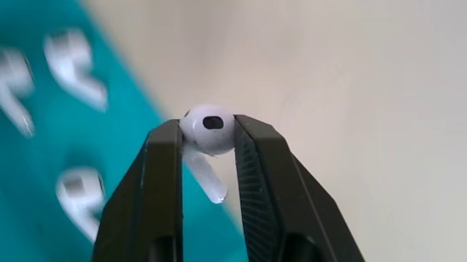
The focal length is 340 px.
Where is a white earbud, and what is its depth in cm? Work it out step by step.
Location: (79, 187)
Edges: (80, 168), (80, 230)
Span in the image = 230 - 168 = 62 px
Physical span ≈ 2.7 cm
Distance from the camera = focal length · physical span / span in the image = 340 · 2.7 / 62 = 14.8 cm
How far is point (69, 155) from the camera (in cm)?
15.3
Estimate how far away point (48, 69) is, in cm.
15.3
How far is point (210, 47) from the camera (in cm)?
16.1
